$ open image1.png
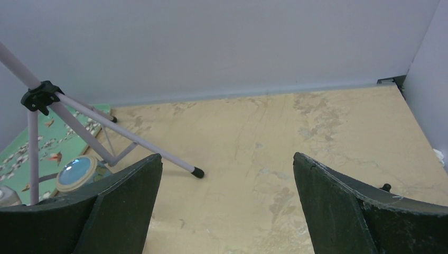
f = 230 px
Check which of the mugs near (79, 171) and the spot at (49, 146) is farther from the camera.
It would be the spot at (49, 146).
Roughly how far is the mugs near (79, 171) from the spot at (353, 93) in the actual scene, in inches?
Straight line: 25.4 inches.
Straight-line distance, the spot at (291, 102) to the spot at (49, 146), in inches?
roughly 28.6 inches
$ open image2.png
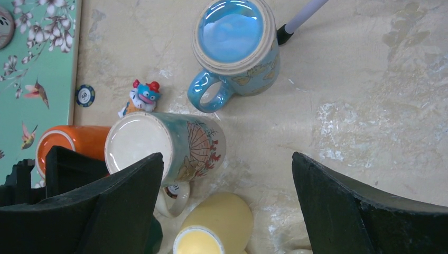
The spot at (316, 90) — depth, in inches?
I'd say 11.9 inches.
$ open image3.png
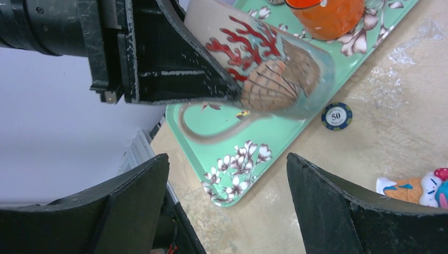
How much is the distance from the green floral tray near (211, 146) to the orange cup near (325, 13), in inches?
My estimate is 11.3 inches.
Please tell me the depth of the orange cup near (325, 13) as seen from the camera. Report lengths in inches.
About 11.3 inches.
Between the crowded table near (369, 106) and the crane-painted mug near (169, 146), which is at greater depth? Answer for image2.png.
Looks like the crowded table.
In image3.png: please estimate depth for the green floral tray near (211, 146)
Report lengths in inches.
Depth: 17.7 inches.
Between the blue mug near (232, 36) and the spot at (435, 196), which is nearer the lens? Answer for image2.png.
Pretty sure it's the blue mug near (232, 36).
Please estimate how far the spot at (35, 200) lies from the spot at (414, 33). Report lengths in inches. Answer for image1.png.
33.8 inches
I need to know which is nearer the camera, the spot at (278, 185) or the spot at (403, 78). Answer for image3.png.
The spot at (403, 78), it seems.
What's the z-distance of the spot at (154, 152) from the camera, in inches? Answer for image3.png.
I'd estimate 22.6 inches.
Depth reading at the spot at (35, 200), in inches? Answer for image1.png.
Around 17.0 inches.
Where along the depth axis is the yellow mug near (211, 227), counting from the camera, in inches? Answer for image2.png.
That's 9.1 inches.
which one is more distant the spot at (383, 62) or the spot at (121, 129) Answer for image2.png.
The spot at (383, 62), by depth.
